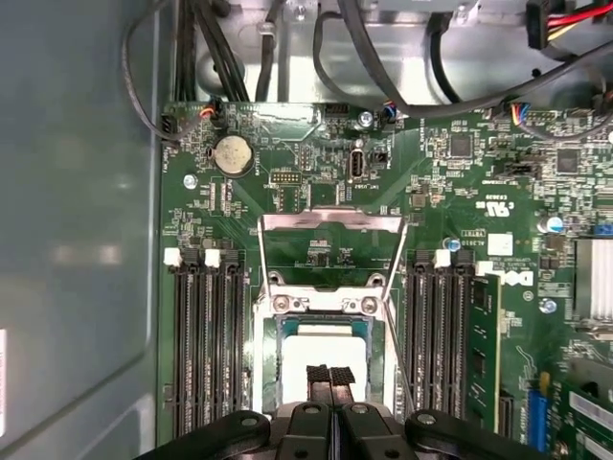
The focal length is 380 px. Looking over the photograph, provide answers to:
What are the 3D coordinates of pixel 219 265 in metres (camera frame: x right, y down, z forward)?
(-0.045, 0.016, 0.197)

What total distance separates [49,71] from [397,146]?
0.515 ft

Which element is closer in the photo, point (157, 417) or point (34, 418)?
point (34, 418)

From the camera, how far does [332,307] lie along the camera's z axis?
0.199m

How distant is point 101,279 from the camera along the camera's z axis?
15.5 cm

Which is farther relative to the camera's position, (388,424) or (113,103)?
(113,103)

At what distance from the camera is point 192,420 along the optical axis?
0.669ft

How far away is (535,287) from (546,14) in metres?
0.133

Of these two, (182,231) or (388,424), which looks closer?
(388,424)

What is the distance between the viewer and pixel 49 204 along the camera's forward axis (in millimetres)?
123

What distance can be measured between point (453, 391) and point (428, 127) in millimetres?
142

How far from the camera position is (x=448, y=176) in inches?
8.07

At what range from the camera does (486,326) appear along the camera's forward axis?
0.181m

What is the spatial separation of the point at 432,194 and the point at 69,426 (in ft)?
0.630

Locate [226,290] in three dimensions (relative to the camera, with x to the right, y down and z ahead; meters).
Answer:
(-0.043, 0.030, 0.204)

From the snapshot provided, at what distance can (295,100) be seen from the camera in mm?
220

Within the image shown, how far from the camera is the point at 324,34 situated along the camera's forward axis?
8.64 inches
